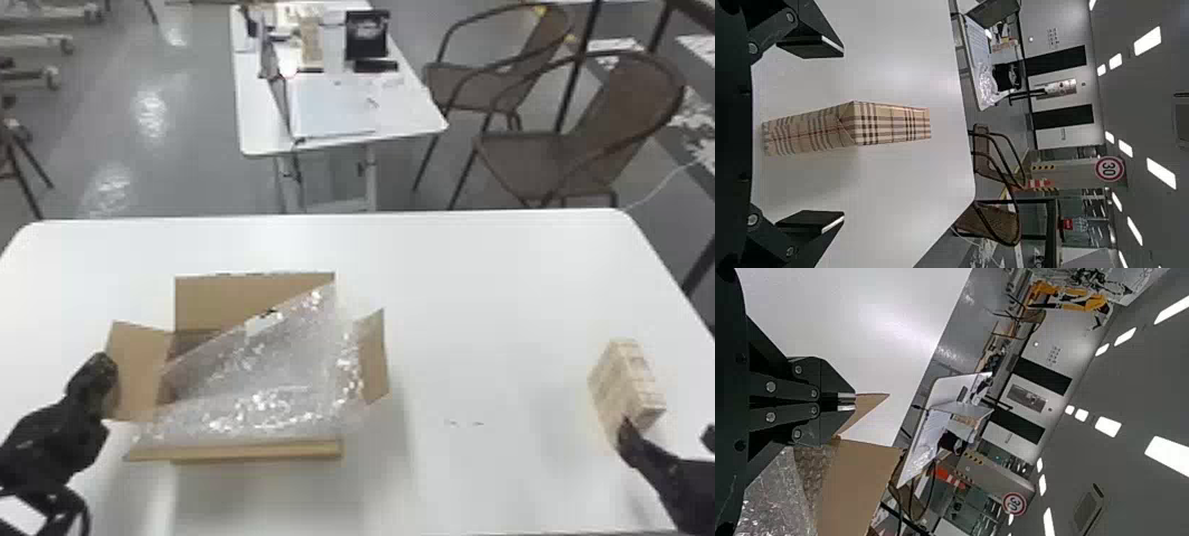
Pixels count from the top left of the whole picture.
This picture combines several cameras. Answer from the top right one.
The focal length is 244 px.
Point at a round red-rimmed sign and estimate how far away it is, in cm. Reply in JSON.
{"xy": [1110, 169], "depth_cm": 422.7}
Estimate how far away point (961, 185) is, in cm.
59.6
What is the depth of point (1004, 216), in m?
1.570
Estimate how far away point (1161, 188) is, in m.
4.512
